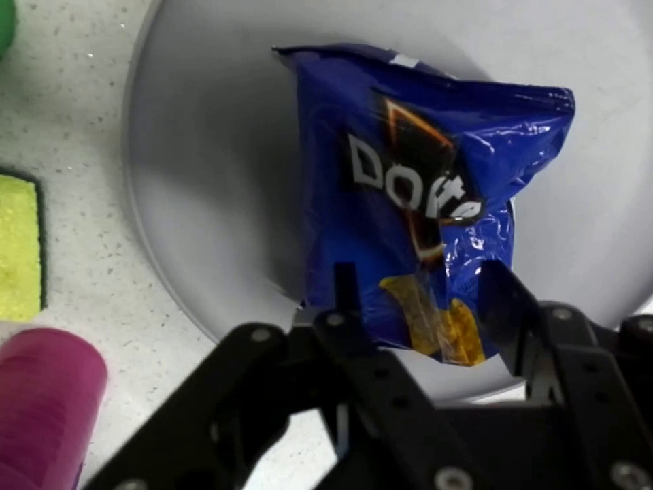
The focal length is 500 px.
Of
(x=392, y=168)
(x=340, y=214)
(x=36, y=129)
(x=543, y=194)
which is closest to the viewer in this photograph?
(x=392, y=168)

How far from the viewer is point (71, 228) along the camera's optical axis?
235mm

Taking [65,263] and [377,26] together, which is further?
[65,263]

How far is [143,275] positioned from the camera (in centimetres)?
24.9

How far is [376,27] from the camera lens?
0.196 metres

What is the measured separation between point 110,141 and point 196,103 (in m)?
0.044

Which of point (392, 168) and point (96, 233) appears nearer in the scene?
point (392, 168)

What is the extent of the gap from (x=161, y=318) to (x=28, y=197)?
3.46 inches

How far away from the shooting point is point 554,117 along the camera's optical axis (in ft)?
0.541

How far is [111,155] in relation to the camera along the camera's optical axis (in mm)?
219

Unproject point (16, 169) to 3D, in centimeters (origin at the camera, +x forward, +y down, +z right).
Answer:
(21.9, -3.3, -13.6)

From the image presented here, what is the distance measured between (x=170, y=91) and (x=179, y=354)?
0.144 meters

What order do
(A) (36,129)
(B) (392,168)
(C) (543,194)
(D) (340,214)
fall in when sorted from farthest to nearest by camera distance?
(C) (543,194), (A) (36,129), (D) (340,214), (B) (392,168)

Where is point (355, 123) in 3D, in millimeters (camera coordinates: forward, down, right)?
(167, -41, 10)

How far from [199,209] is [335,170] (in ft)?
0.252

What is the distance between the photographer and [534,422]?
0.089 metres

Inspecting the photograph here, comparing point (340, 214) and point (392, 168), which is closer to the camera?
point (392, 168)

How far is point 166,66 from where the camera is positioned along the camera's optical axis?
193 mm

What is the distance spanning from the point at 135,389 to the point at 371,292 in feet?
0.534

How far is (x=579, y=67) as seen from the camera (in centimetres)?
20.8

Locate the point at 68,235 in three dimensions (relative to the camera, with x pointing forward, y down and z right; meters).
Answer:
(0.236, -0.004, -0.122)

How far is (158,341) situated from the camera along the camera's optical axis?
0.884ft

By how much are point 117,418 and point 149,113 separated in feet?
0.619
